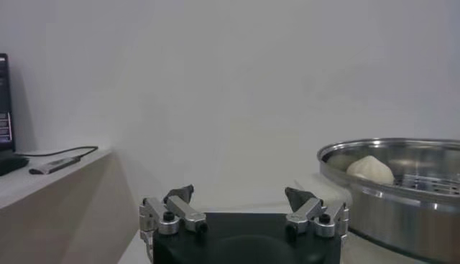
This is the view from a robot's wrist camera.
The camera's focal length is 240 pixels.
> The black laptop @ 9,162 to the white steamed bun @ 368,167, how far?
67.9 centimetres
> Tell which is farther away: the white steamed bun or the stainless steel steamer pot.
the white steamed bun
